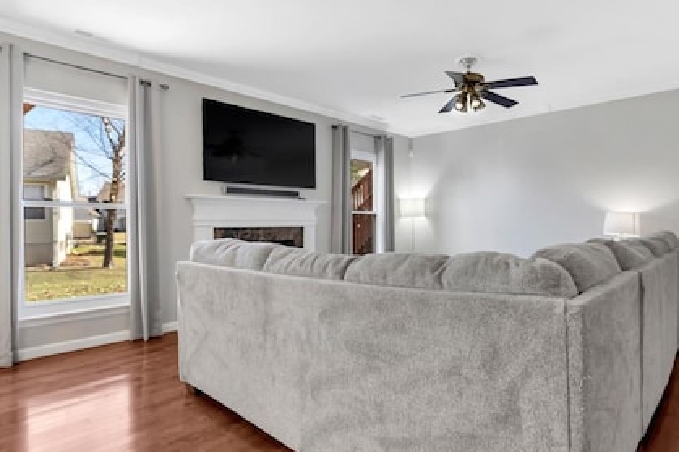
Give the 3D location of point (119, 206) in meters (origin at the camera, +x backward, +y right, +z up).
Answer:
(-3.92, -1.87, 0.17)

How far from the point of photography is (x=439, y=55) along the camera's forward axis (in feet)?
11.5

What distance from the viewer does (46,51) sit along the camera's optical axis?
137 inches

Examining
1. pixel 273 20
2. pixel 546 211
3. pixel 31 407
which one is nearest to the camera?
pixel 31 407

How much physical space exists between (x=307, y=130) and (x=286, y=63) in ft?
4.13

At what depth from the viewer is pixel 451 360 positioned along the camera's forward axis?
115cm

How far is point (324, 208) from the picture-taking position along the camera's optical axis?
5.39m

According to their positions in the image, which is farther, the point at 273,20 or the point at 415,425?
the point at 273,20

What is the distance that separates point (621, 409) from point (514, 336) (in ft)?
1.85

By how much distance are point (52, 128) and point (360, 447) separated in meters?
3.56

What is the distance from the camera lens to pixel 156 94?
13.2 feet

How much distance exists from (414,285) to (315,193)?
408 cm

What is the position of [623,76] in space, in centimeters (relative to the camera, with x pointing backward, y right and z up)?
(-379, 285, 149)

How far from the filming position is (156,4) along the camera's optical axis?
2.95 metres

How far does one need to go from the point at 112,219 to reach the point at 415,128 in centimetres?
410

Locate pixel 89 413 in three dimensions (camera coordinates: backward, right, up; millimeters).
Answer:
(-2320, -1250, -966)

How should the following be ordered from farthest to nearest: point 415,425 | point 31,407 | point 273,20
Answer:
point 273,20
point 31,407
point 415,425

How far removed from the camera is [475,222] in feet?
18.6

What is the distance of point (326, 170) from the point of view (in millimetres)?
5387

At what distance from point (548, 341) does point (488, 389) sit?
227 mm

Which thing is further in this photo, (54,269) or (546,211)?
(546,211)

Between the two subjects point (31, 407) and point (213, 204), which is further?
point (213, 204)

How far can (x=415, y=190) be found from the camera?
6432 mm
